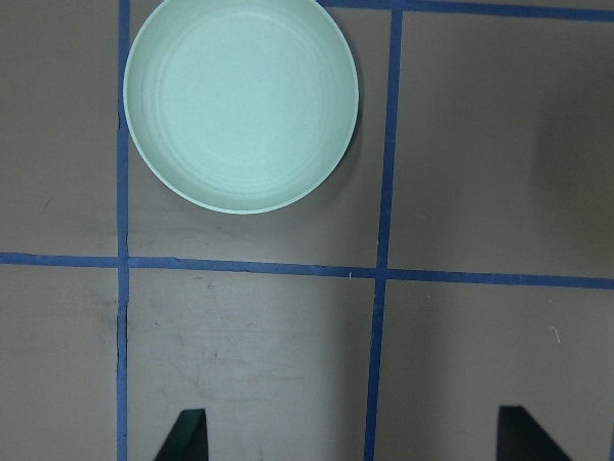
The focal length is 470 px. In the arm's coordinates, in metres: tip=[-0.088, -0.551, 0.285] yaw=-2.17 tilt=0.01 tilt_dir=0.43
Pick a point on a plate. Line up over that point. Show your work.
Plate: pixel (240, 103)
Where the gripper would land: (329, 278)
Error right in the image ≈ -0.079 m
Error up in the image ≈ 0.162 m
Image right, in the arm's axes = (cos(yaw), sin(yaw)) = (cos(-2.17), sin(-2.17)) = (-0.564, -0.826)
Image up, in the arm's axes = (-sin(yaw), cos(yaw)) = (0.826, -0.564)
Move = error right × image right + error up × image up = -0.079 × (-0.564, -0.826) + 0.162 × (0.826, -0.564) = (0.178, -0.026) m
Target = tip + move = (-0.088, -0.551) + (0.178, -0.026) = (0.090, -0.577) m
Distance to move = √(0.178² + (-0.026)²) = 0.180 m
Lined up to begin with (within 0.02 m)? 0.180 ≥ 0.02, so no
